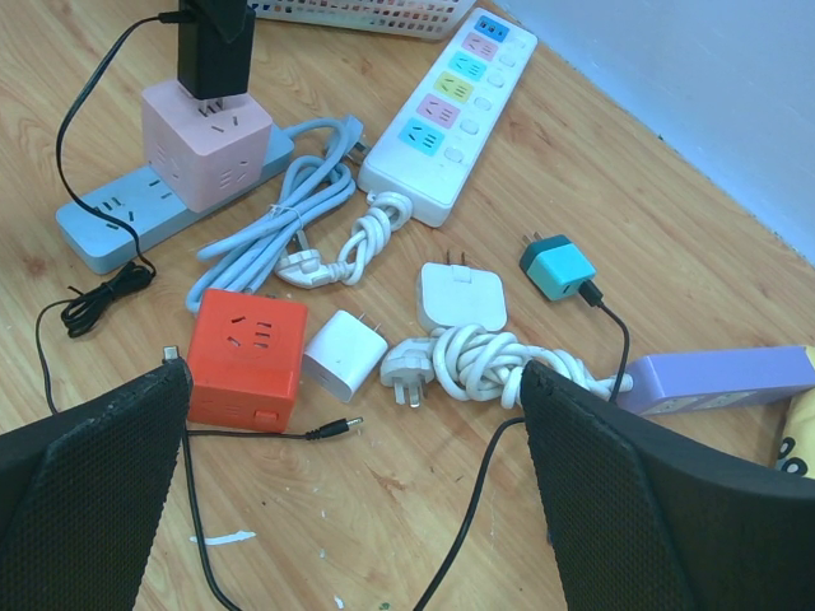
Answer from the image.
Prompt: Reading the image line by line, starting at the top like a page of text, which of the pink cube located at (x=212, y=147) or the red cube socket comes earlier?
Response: the pink cube

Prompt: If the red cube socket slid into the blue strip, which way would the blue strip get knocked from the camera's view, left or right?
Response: left

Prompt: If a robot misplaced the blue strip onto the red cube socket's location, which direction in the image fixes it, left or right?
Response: left

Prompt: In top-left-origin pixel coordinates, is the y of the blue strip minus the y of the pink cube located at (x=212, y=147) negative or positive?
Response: positive

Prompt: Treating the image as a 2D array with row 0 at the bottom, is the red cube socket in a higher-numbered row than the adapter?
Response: no

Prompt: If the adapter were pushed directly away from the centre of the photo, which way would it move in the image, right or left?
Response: left

